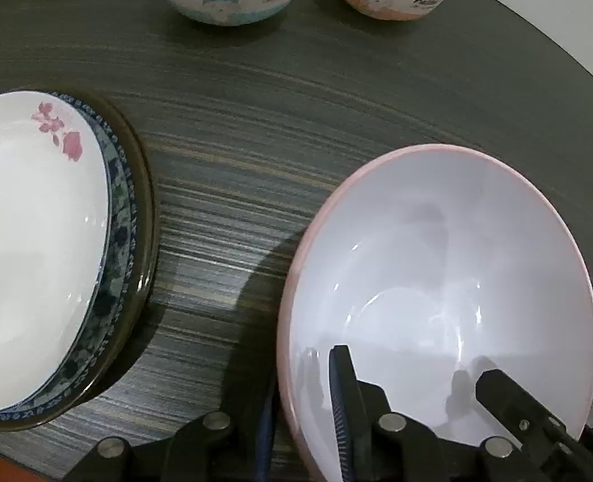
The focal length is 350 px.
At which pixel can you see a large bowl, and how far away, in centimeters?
[442,278], 17.1 centimeters

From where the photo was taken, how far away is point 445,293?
173 millimetres

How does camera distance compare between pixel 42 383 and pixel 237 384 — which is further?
pixel 237 384

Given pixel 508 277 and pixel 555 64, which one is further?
pixel 555 64

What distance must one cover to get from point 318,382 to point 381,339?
1.66 inches

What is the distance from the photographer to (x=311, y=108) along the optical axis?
219mm

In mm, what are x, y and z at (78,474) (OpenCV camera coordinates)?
(-49, 50, 53)

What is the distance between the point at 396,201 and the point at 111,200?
0.414ft

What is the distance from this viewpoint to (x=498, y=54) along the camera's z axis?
0.966 feet

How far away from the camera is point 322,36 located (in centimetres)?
23.8

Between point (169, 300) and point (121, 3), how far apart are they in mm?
241

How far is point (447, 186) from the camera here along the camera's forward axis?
0.143 meters

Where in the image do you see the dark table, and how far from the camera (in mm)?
[254,108], 210 mm

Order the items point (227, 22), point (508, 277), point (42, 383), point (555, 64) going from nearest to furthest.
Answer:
point (42, 383)
point (508, 277)
point (227, 22)
point (555, 64)

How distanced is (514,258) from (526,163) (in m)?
0.161

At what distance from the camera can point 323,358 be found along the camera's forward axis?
14.9 centimetres

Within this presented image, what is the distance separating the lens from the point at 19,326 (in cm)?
13.4

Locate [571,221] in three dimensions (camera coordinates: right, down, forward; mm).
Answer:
(266, -23, 264)

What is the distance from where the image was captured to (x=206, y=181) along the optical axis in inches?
7.62
